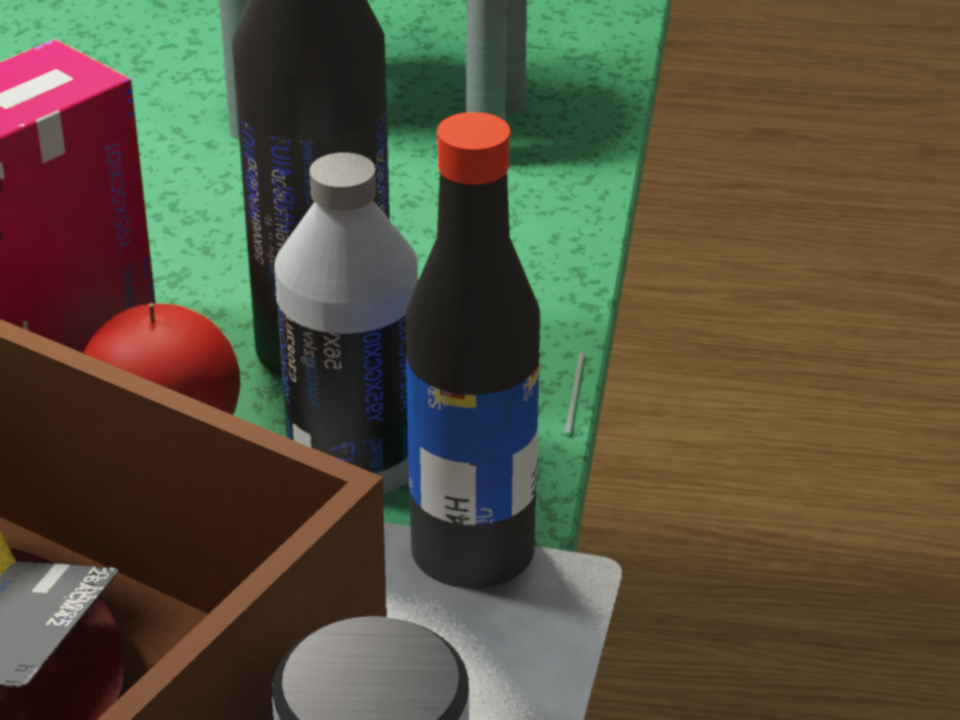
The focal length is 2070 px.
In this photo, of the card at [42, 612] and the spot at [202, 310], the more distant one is the spot at [202, 310].
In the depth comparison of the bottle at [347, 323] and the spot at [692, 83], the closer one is the bottle at [347, 323].
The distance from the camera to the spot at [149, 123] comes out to 1327mm.
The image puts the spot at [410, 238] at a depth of 1220mm.
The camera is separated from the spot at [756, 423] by 2480mm.
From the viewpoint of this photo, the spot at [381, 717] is 758mm away.
